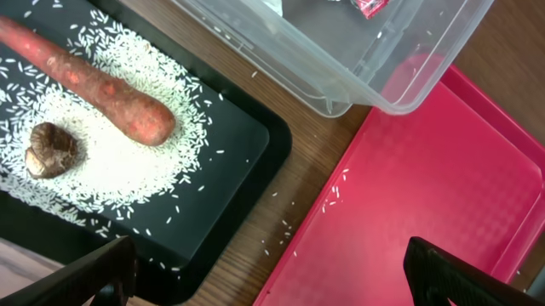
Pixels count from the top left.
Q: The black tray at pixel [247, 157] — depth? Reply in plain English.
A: It's about 263 mm away.
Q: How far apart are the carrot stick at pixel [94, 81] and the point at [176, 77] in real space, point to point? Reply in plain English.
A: Looks like 62 mm.
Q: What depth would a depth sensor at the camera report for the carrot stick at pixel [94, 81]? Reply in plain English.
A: 200 mm or so.
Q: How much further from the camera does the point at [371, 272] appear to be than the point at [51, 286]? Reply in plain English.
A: 255 mm farther.
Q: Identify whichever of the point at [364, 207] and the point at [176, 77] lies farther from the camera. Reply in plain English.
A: The point at [364, 207], it's more distant.
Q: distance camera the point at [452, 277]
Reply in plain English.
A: Somewhere near 71 mm.
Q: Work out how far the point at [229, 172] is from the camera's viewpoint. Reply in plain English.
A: It's 261 mm away.
